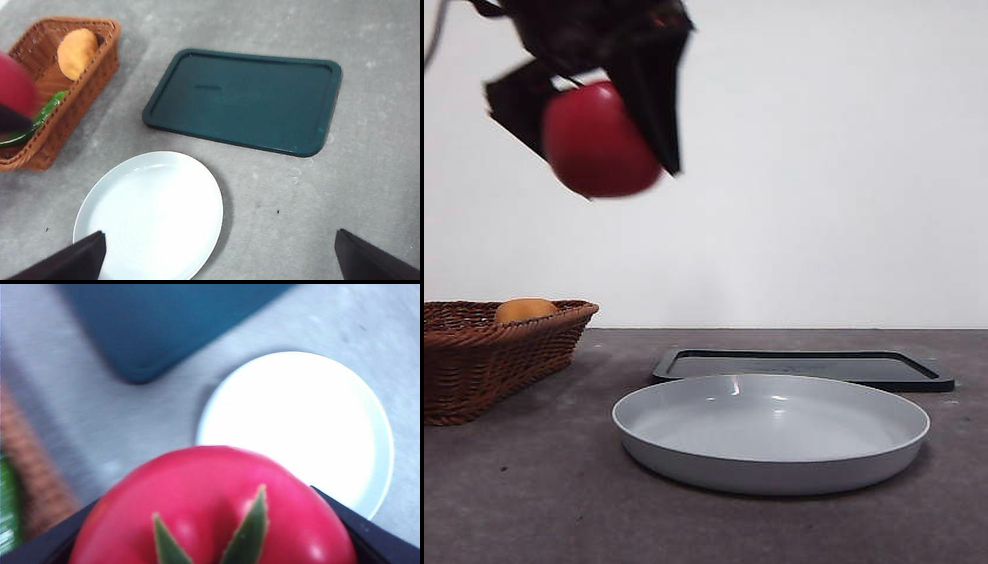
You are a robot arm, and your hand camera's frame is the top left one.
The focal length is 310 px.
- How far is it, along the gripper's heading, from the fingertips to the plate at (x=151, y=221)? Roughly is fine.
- Roughly 23 centimetres.
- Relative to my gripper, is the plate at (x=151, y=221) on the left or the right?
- Left!
